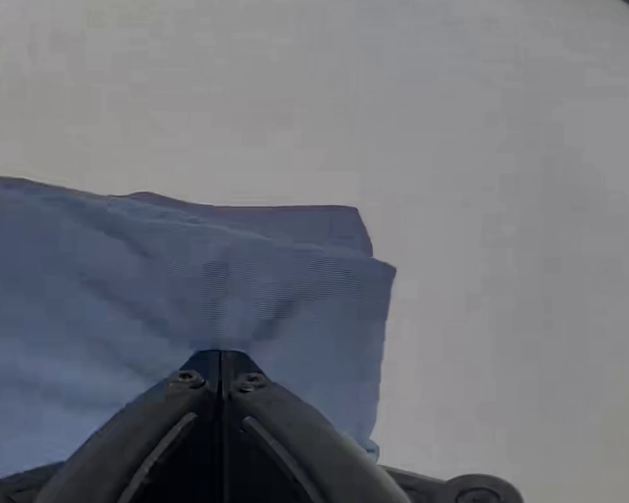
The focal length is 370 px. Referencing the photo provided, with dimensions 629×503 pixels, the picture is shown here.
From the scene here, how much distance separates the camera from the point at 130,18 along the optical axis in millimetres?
283

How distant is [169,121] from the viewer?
0.197 m

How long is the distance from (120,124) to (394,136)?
0.166 metres

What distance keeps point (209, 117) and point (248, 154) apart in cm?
4.2

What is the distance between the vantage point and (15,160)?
177mm

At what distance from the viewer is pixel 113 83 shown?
22.0cm

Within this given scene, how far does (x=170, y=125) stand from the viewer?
7.67 inches

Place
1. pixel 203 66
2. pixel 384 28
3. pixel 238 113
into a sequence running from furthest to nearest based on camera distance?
pixel 384 28 → pixel 203 66 → pixel 238 113

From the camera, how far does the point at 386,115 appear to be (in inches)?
8.10

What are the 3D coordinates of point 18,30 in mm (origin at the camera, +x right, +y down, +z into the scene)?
(-365, -275, 296)

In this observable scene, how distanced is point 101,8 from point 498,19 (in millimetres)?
439

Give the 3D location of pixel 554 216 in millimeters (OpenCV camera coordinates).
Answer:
(131, -13, 174)

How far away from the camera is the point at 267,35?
0.830ft

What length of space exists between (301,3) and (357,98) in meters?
0.158

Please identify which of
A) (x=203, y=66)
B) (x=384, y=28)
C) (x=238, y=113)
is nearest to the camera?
(x=238, y=113)

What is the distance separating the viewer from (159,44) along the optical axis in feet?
0.813

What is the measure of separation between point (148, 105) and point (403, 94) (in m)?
0.165

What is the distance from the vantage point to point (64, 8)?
319 mm

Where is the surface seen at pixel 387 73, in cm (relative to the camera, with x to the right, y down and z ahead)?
(5.4, -11.8, 22.9)

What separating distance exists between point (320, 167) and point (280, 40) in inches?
5.46

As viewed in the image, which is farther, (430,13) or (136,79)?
(430,13)

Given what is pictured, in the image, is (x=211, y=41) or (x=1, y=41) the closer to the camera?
(x=211, y=41)

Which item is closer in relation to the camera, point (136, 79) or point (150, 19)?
point (136, 79)
